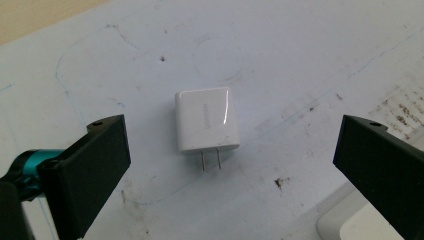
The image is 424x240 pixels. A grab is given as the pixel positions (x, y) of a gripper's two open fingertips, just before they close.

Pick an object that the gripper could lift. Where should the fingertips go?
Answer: [[165, 129], [245, 121]]

